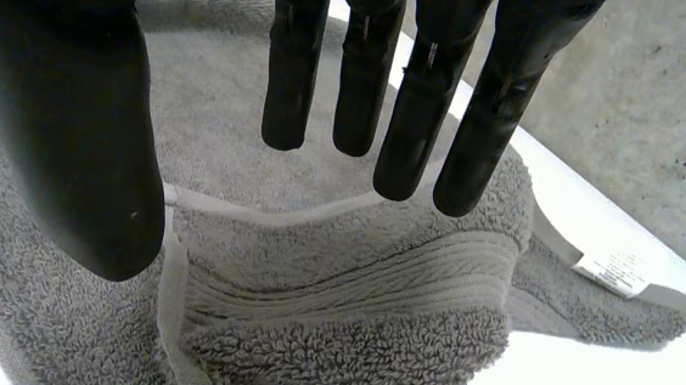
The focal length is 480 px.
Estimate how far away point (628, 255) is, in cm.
29.1
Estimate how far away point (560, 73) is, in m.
0.61
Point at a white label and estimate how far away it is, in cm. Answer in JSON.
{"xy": [617, 270], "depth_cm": 29.2}
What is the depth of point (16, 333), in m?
0.14
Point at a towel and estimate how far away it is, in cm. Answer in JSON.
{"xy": [152, 371], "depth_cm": 14.9}
